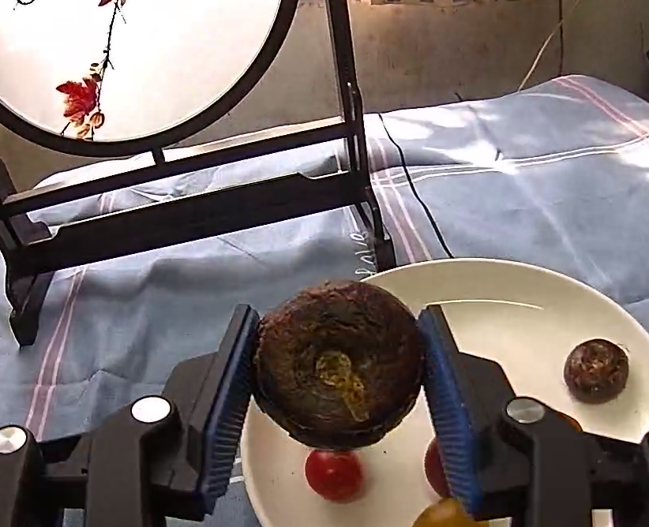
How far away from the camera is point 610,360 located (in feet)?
0.847

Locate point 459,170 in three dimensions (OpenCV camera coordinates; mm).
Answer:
(149, -101, 515)

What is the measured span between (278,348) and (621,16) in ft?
4.427

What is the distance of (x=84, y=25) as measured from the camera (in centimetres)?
30.9

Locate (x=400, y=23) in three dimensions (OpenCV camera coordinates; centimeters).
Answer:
(17.3, -54.1, 99.5)

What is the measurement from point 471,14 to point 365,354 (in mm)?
1111

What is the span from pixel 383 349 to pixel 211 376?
38 millimetres

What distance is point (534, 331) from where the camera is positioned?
0.314 meters

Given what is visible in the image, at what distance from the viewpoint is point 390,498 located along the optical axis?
9.66 inches

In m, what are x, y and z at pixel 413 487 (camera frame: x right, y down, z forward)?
(0.048, 0.127, 0.249)

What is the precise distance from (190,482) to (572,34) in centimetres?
126.7

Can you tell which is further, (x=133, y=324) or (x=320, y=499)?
(x=133, y=324)

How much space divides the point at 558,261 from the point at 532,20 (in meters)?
0.885

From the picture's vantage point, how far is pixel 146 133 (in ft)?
1.226

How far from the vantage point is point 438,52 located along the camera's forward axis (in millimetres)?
1042

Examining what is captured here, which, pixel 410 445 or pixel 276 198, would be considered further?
pixel 276 198

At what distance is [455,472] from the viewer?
0.081 m

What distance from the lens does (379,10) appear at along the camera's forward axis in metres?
0.975

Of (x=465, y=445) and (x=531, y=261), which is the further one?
(x=531, y=261)

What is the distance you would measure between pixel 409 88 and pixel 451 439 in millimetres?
1116

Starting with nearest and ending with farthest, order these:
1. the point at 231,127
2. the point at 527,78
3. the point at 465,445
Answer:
the point at 465,445
the point at 527,78
the point at 231,127

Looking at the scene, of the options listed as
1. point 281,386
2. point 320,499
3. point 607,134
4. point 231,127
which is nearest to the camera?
point 281,386

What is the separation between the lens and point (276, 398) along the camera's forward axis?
105mm
